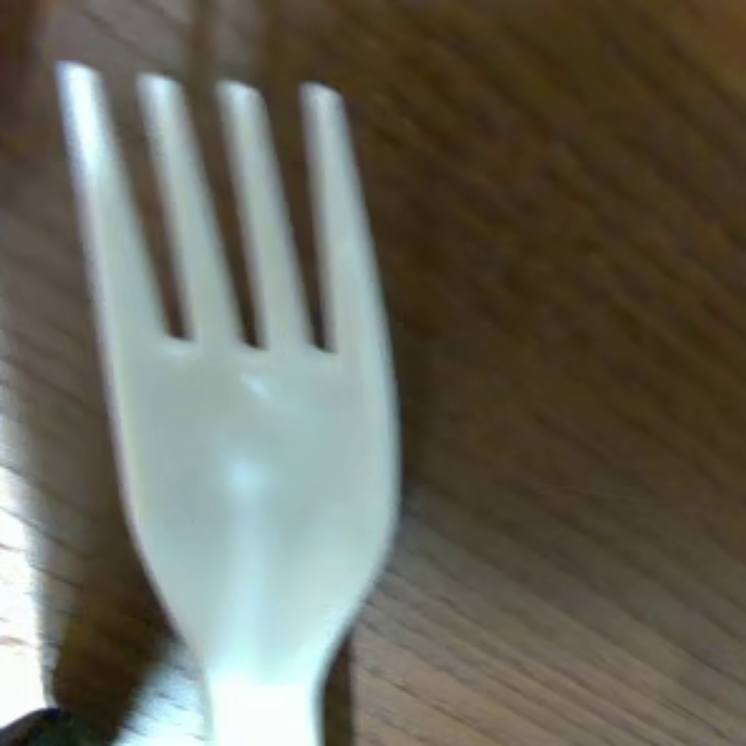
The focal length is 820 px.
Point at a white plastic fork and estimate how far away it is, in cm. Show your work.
Position in the image: (253, 432)
Edges: (125, 495), (396, 453)
Size in pixels = sqrt((396 - 125)**2 + (495 - 453)**2) = 274 px
Actual size ~ 2.8 cm
Depth = focal length * actual size / size in pixels = 820 * 2.8 / 274 = 8.4 cm
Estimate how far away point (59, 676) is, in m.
0.10
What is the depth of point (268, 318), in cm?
7.5
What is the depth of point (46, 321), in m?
0.07
